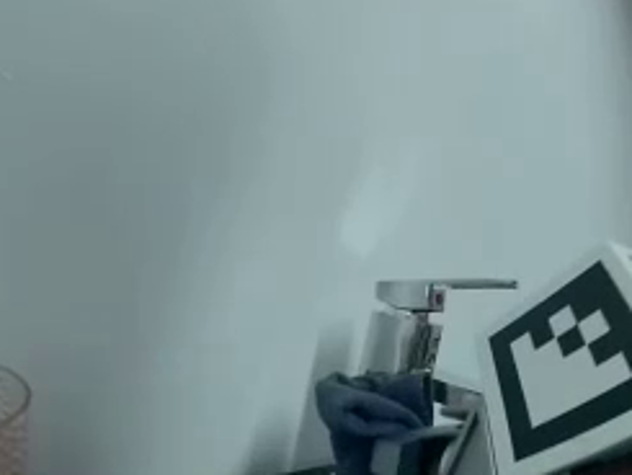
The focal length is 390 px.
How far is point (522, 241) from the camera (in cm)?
58.5
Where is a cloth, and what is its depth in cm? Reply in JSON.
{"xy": [365, 409], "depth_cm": 24.6}
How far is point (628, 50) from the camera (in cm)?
118.3
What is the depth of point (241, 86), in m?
0.238
